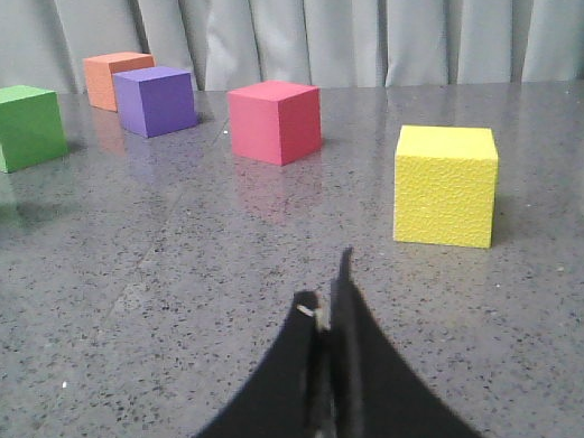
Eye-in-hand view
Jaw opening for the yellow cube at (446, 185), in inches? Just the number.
2.3

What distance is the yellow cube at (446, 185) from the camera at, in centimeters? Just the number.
33.2

